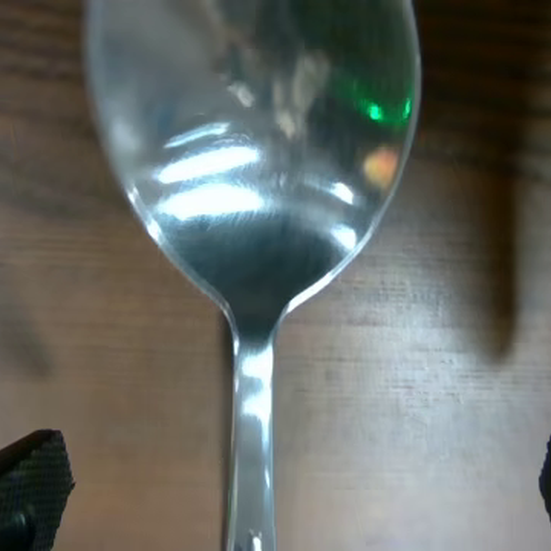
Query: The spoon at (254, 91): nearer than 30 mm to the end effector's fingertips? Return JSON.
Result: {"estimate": false}
